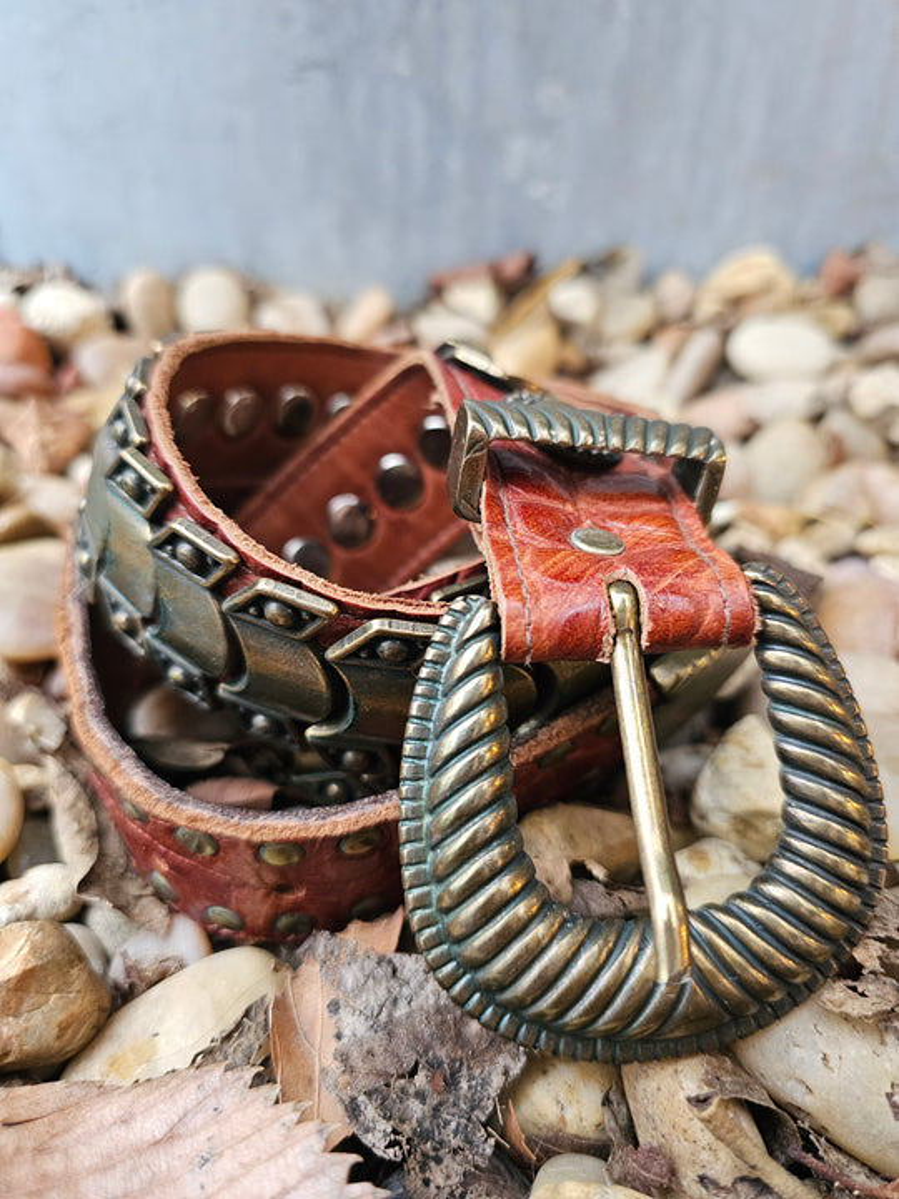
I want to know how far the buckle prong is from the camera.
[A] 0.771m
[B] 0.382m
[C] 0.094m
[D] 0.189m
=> D
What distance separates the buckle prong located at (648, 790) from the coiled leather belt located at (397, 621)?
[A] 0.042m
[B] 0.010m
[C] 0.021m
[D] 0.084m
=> A
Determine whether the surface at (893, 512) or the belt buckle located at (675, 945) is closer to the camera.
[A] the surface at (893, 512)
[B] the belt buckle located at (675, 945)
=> B
